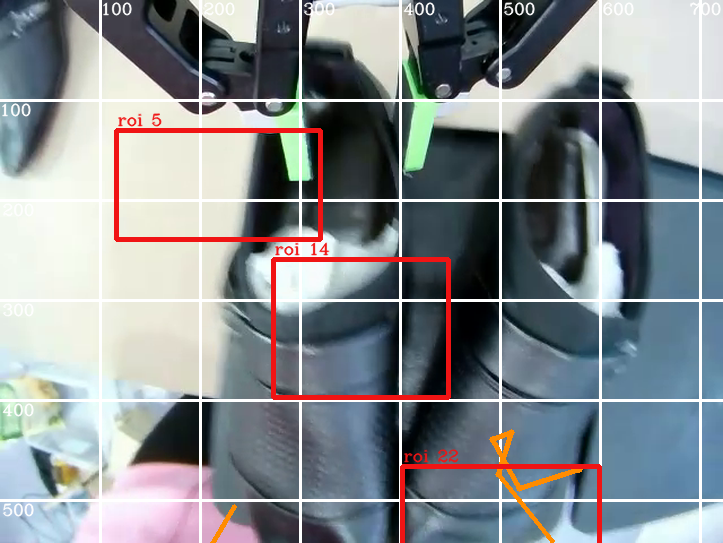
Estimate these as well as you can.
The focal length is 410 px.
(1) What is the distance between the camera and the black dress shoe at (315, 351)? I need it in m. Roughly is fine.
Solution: About 0.13m.
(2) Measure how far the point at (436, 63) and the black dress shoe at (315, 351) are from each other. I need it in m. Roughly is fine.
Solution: About 0.09m.
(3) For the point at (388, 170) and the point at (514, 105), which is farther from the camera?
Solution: The point at (514, 105).
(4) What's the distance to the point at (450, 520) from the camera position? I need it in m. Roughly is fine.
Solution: About 0.16m.
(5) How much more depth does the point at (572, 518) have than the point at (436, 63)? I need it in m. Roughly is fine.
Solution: About 0.10m.
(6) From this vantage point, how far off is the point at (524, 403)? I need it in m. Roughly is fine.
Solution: About 0.14m.
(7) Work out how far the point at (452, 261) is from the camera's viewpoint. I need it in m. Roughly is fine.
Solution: About 0.23m.
